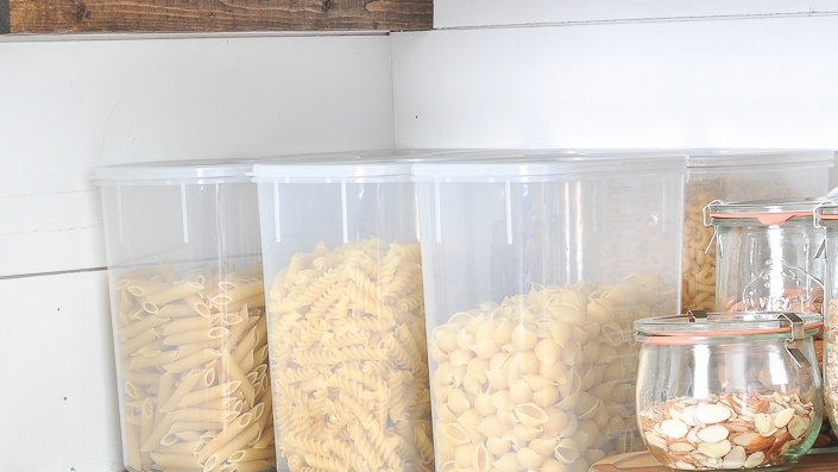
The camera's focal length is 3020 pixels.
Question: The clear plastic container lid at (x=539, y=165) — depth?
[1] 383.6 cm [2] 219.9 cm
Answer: 2

